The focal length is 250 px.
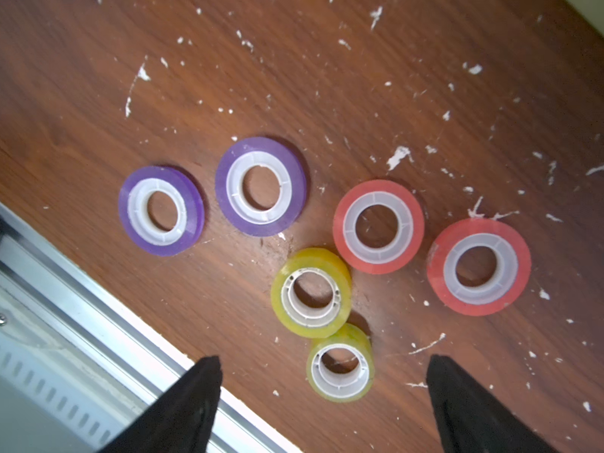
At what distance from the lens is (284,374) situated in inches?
7.19

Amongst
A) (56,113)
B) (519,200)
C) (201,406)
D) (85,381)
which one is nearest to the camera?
(201,406)

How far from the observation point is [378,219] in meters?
0.156

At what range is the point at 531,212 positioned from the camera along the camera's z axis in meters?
0.143

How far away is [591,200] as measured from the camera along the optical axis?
138 mm

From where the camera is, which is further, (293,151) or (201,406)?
(293,151)

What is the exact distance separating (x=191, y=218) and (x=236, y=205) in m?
0.031

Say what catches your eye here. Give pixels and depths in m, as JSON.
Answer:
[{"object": "yellow roll", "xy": [278, 298], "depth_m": 0.156}, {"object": "pale roll", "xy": [339, 387], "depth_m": 0.163}]

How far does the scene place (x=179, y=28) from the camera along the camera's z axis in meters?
0.156

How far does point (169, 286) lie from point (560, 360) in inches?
10.40

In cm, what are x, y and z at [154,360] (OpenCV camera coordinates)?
(-11.2, 9.5, 19.8)

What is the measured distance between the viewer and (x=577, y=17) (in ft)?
0.409

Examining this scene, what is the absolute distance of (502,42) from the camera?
0.132 meters

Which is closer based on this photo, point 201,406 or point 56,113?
point 201,406

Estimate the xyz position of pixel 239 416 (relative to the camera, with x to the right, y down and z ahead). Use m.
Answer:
(-0.047, 0.134, 0.194)

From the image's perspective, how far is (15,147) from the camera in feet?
0.604

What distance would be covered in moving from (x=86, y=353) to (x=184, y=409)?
0.647ft

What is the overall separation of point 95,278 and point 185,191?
9.9 cm
